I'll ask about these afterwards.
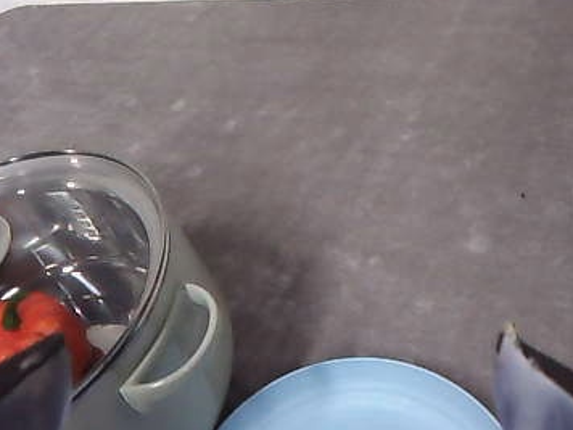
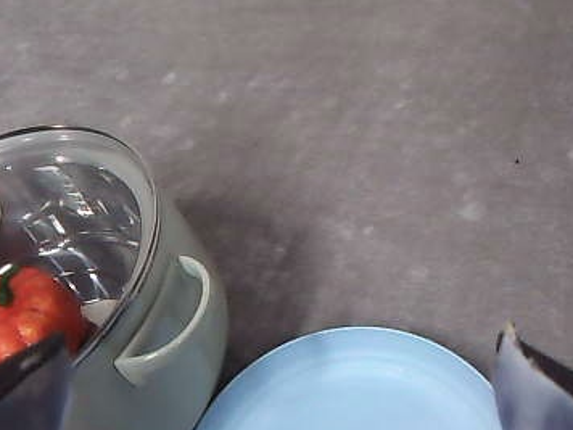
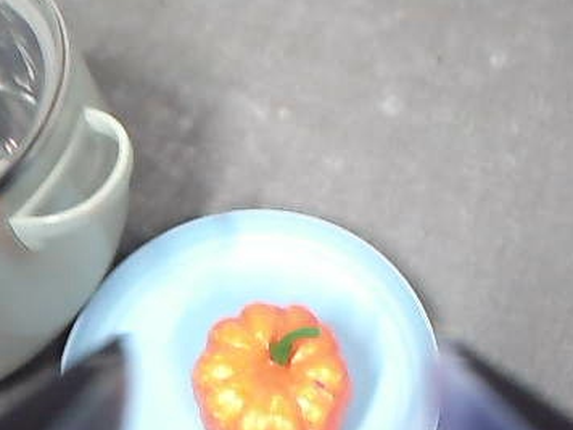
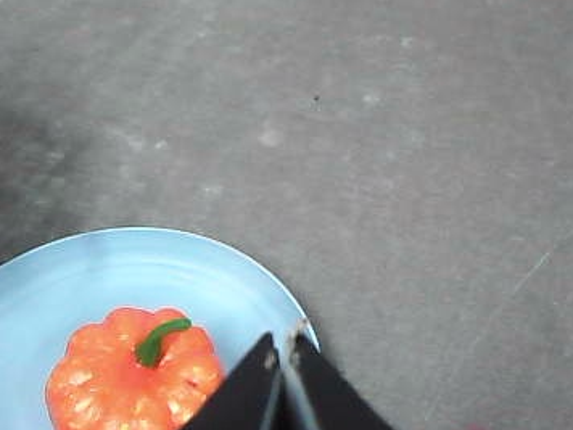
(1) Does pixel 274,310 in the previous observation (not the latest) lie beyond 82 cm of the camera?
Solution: No
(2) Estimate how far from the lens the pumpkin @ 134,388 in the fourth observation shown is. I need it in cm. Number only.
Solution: 30.2
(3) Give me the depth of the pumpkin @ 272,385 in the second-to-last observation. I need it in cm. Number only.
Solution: 33.9
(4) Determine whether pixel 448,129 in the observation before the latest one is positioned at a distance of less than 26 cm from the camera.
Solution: No
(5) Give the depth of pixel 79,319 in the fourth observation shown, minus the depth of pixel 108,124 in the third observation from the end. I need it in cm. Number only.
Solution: -33.6
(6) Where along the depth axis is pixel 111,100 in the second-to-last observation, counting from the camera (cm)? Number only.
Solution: 52.2
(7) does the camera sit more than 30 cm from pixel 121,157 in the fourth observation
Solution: Yes
